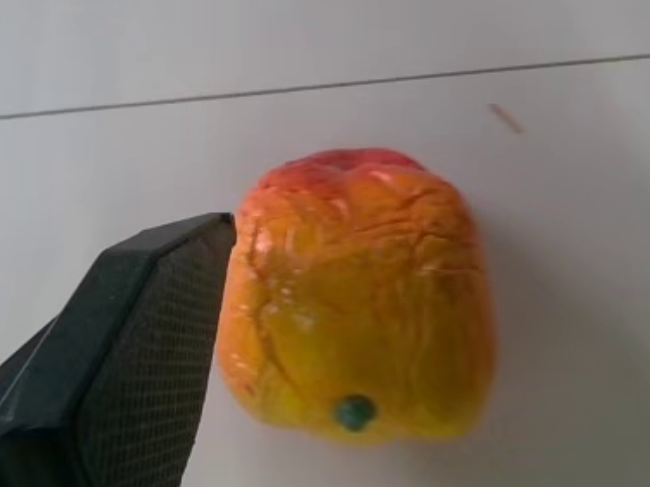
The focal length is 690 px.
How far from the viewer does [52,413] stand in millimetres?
62

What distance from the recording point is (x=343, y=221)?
12.1cm

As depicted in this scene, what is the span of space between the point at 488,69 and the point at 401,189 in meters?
0.072

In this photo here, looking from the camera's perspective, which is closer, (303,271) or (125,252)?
(125,252)

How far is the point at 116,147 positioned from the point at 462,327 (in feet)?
0.347

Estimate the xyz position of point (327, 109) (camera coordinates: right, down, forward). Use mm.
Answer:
(1, -35, 179)

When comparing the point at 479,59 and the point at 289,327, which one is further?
the point at 479,59

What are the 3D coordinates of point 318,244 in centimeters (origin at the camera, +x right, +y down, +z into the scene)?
(-0.1, 0.0, 12.0)

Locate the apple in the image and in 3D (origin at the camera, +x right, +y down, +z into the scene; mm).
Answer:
[356,296], at (6, 9, 116)

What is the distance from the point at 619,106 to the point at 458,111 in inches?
1.64

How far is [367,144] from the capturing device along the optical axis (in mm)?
175

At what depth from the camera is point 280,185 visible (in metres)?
0.129

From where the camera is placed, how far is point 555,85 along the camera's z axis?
0.174 metres

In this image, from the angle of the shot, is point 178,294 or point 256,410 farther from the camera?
point 256,410

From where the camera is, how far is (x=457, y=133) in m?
0.171

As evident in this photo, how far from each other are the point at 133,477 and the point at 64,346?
15 millimetres

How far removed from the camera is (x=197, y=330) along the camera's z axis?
0.092 metres

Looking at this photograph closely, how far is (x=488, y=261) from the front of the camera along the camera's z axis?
0.152 meters
